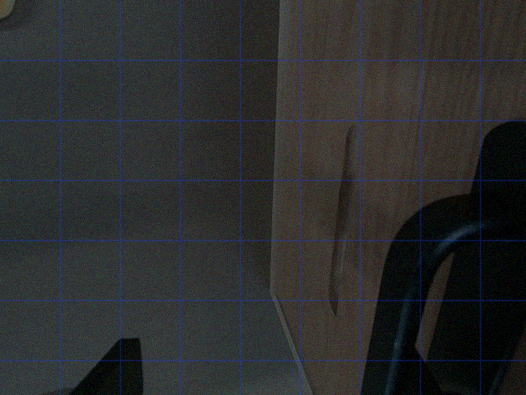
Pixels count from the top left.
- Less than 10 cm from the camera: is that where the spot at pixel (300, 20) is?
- no
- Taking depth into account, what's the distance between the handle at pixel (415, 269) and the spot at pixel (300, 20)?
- 22.3 cm
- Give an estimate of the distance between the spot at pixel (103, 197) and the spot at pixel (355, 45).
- 24.4 cm
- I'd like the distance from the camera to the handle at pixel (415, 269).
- 10.7 cm
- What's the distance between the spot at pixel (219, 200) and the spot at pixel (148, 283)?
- 10.6 cm
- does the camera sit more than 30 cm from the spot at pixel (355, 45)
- no
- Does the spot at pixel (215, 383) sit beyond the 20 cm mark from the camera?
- yes
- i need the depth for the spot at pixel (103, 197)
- 35.2 cm
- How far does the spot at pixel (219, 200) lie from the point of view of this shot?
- 37.8 cm
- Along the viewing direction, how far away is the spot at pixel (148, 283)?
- 40.0 cm
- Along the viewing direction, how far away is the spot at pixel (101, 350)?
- 42.1 cm
